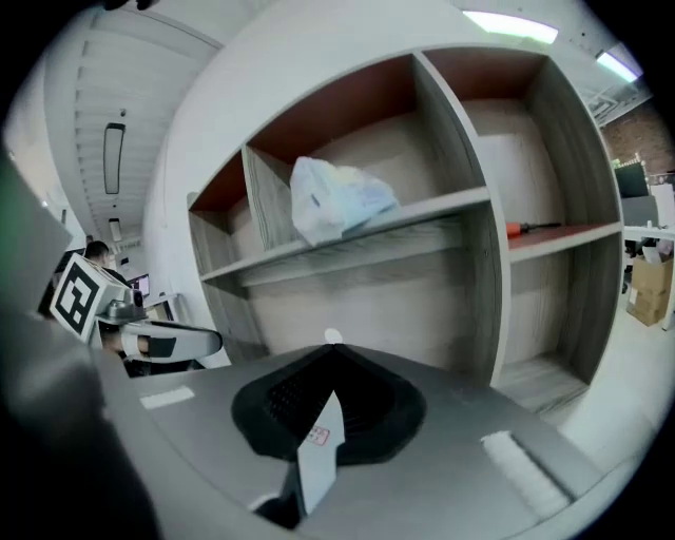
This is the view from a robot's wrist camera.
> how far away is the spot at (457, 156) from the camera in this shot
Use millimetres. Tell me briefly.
The spot at (457, 156) sits about 150 millimetres away.
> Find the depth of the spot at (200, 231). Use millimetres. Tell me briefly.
I'd estimate 391 millimetres.
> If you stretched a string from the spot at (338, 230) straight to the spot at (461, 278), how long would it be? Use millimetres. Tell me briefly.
approx 243 millimetres
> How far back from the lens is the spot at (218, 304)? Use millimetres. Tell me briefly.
417 millimetres from the camera.
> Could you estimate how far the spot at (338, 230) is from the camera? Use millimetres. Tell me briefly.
158 millimetres or so.
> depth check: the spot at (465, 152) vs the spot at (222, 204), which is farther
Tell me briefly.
The spot at (222, 204) sits farther back.
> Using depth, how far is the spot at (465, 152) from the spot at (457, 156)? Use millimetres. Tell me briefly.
It's about 31 millimetres.
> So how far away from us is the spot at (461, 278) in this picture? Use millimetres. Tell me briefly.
That's 243 millimetres.
